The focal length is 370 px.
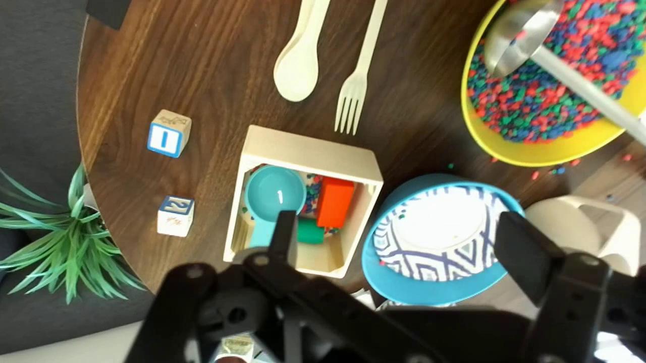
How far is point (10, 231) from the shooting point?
115.2 cm

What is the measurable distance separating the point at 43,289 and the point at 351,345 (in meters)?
1.533

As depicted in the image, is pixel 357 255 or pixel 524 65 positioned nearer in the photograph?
pixel 524 65

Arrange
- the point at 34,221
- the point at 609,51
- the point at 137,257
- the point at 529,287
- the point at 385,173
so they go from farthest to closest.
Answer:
the point at 34,221
the point at 137,257
the point at 385,173
the point at 609,51
the point at 529,287

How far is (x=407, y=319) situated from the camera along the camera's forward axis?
0.091 m

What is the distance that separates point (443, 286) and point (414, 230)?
89mm

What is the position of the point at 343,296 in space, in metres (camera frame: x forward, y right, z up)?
(0.091, 0.004, -0.028)

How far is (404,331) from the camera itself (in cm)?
7.7

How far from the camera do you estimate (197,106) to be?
1.180ft

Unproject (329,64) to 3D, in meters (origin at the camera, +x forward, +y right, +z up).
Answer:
(0.345, 0.003, 0.110)

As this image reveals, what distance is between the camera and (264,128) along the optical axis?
0.373 m

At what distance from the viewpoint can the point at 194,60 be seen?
1.100 ft

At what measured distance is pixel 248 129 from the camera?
0.368 meters

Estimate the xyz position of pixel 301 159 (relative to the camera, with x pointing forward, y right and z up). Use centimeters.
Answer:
(34.2, -2.3, 2.2)

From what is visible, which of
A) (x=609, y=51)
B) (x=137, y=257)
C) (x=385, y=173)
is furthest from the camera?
(x=137, y=257)

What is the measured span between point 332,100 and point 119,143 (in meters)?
0.221

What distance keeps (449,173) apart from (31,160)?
118.1 cm

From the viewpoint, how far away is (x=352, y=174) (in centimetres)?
34.6

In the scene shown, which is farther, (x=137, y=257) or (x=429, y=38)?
(x=137, y=257)

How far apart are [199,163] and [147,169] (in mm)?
56

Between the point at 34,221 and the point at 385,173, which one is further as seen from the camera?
the point at 34,221

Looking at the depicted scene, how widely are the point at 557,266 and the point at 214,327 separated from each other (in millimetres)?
110

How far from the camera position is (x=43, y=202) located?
1.005 meters
